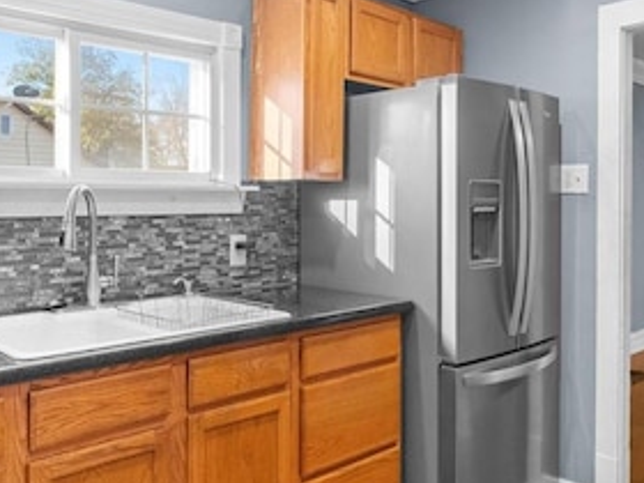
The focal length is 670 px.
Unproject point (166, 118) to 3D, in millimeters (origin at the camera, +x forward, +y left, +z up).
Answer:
(2608, 614, 488)

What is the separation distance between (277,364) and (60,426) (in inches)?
26.8

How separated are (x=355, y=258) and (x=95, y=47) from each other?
1.28 metres

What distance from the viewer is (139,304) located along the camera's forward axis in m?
2.34

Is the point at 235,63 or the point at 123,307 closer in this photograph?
the point at 123,307

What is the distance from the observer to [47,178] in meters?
2.22

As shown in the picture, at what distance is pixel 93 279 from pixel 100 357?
594mm

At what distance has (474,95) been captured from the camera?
8.06ft

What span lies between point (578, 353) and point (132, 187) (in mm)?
2015

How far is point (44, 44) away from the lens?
2258 mm

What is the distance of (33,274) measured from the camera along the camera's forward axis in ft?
7.03

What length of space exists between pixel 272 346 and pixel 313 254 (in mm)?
906

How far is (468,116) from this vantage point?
2.44 metres

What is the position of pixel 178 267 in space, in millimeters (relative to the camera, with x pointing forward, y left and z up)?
(2551, 551, -96)

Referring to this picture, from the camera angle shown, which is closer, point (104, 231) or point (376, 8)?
point (104, 231)

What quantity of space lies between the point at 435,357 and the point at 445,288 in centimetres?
26

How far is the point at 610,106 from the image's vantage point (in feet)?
9.33

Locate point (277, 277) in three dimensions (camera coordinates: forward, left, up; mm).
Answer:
(2914, 199, -149)

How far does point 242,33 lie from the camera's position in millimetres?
2743

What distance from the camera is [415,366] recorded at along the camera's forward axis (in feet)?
8.33

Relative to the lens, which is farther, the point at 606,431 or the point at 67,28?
the point at 606,431
